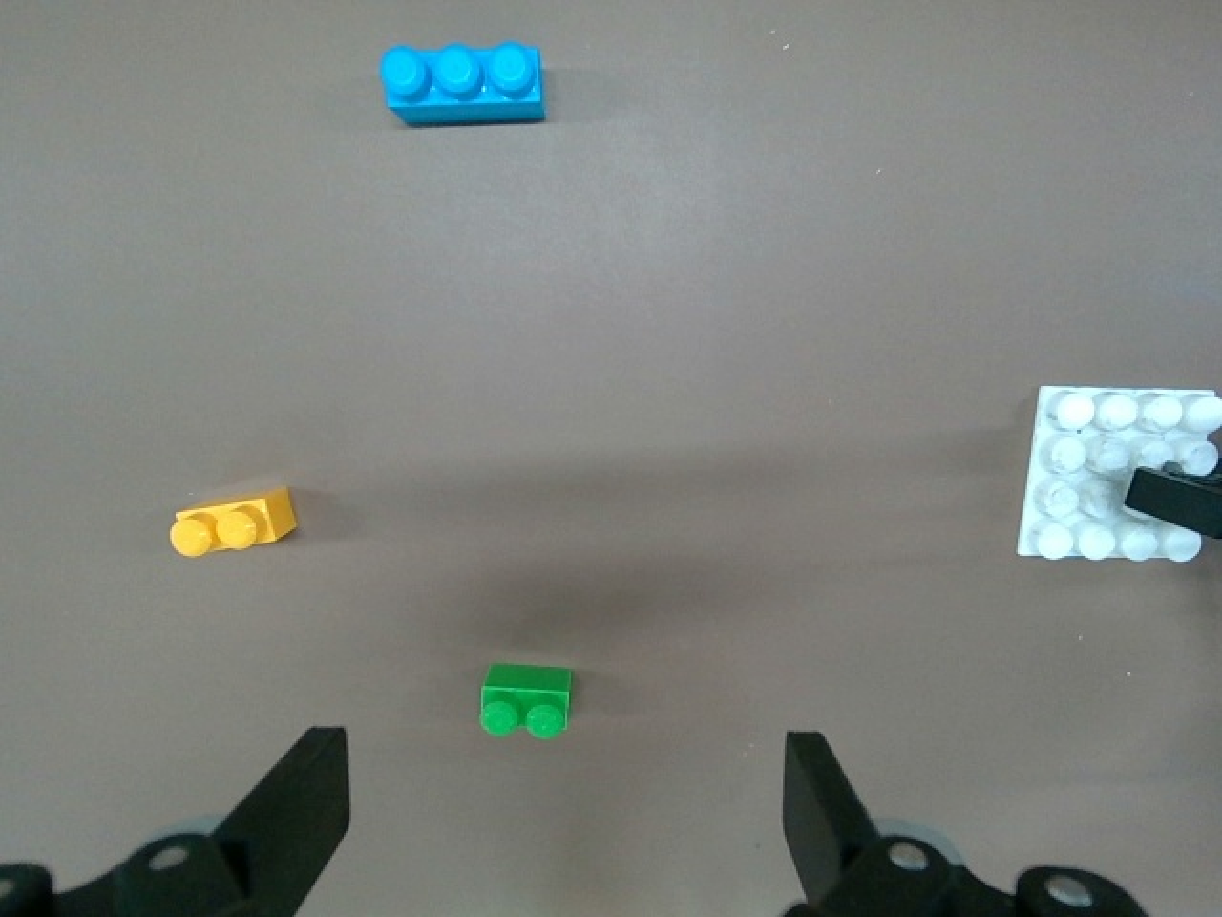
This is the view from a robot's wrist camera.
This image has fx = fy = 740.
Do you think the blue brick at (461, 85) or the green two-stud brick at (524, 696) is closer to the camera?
blue brick
